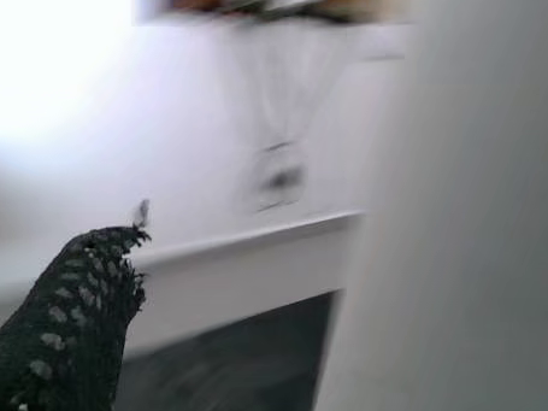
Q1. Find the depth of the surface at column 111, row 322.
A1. 3.1 inches.

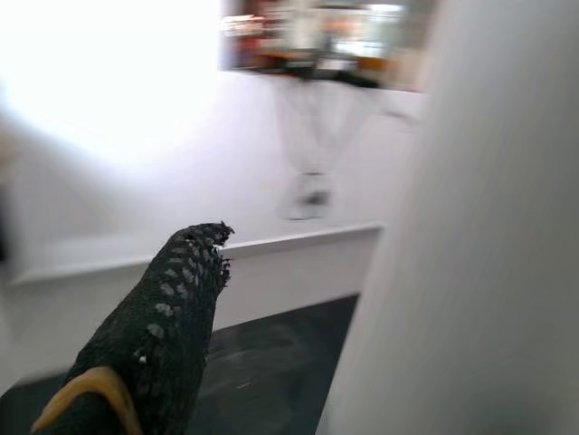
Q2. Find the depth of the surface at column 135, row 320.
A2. 2.5 inches.

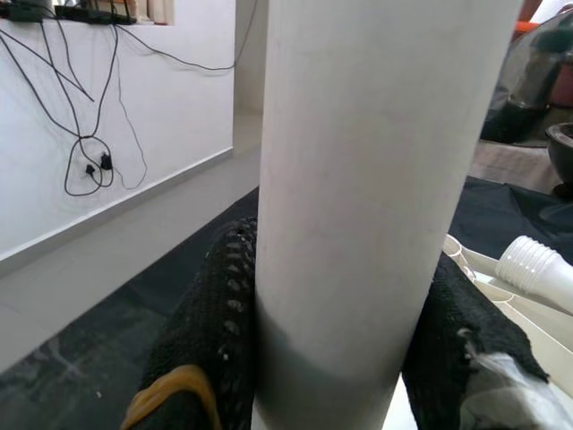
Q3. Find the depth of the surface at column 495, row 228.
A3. 18.6 inches.

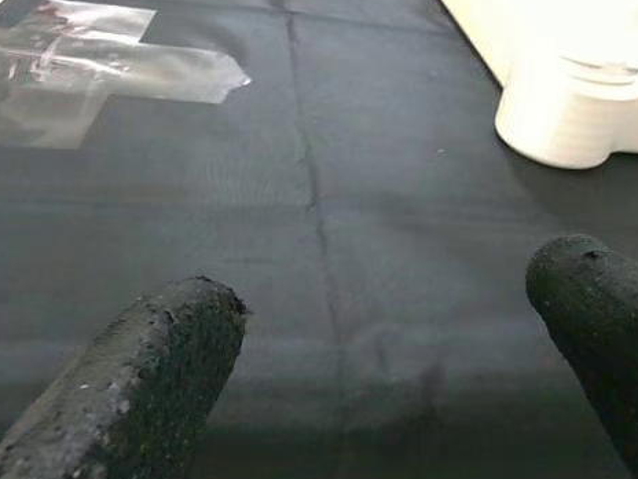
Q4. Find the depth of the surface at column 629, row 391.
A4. 2.8 inches.

